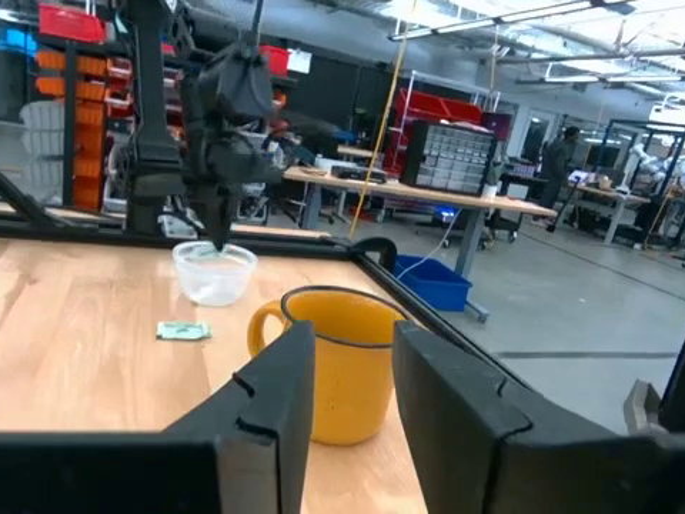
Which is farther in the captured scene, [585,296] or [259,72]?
[585,296]

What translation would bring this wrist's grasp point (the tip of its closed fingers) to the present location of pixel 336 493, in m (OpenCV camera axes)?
(-0.007, 0.142, 0.203)

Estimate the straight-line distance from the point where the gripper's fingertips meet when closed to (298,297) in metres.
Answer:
0.29

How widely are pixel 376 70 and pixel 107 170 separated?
3.32 metres

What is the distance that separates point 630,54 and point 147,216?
6.39m

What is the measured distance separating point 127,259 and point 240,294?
7.62 inches

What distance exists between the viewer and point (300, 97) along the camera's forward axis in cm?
456.8

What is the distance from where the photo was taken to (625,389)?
2568mm

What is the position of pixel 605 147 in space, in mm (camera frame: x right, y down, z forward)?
(3250, -1355, 5955)

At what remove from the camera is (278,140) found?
251.3cm

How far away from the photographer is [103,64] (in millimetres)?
2204

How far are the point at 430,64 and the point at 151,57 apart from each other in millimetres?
5573

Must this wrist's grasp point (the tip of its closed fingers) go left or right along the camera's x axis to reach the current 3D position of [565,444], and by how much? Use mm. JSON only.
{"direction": "right", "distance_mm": 21}

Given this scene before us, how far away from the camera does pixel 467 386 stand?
0.07m

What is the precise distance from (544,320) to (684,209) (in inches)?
155.28

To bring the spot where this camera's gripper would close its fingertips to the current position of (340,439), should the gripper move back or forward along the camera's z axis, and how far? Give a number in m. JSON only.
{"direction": "forward", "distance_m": 0.242}

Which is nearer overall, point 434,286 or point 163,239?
point 163,239

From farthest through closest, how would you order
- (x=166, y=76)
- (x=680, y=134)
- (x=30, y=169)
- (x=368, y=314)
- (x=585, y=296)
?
(x=680, y=134)
(x=585, y=296)
(x=30, y=169)
(x=166, y=76)
(x=368, y=314)

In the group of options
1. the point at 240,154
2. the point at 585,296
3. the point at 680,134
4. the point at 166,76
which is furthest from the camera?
the point at 680,134

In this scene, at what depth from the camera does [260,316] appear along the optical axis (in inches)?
15.91

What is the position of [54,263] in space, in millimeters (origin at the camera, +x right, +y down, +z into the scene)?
(-371, 8, 563)

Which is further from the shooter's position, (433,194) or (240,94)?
(433,194)

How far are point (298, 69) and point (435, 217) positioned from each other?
2144 millimetres

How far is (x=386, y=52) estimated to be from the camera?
5462 mm

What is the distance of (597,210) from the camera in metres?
6.13

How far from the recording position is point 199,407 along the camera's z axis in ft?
0.21

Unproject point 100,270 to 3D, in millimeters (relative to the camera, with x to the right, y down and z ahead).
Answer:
(-315, 18, 574)
